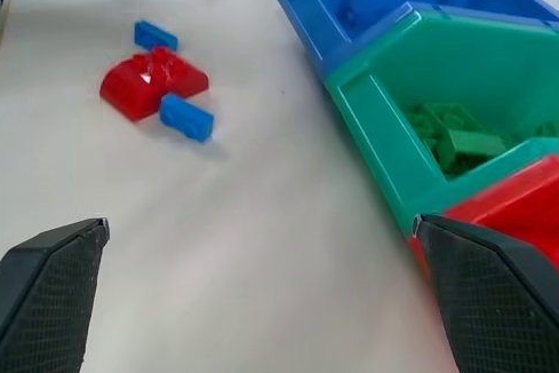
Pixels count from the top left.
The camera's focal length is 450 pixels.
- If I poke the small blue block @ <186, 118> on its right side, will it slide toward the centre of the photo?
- no
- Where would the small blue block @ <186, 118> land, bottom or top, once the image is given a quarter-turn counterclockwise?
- bottom
